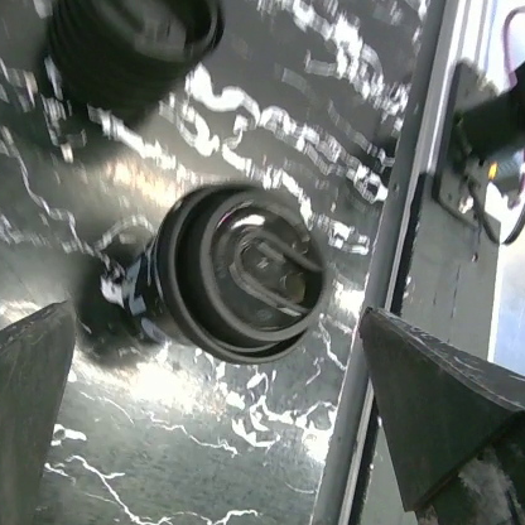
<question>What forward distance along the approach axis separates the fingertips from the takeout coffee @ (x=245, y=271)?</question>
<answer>roughly 2.3 in</answer>
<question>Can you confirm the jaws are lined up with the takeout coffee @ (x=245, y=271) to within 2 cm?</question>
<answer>no</answer>
